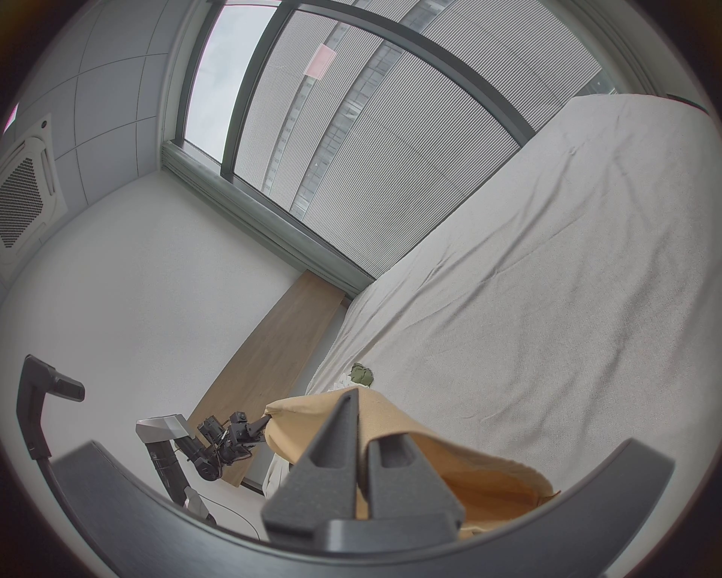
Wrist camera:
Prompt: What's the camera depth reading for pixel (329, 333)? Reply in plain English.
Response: Maybe 1.47 m.

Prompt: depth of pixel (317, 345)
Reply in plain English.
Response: It's roughly 1.35 m from the lens.

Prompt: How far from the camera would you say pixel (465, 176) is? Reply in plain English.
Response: That's 0.95 m.

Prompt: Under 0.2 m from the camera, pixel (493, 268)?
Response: No.

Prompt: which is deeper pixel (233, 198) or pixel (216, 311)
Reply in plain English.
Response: Pixel (233, 198), it's more distant.

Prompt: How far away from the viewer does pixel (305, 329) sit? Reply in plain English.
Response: Somewhere near 1.31 m.

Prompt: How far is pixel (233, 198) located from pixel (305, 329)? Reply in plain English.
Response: Around 1.18 m.

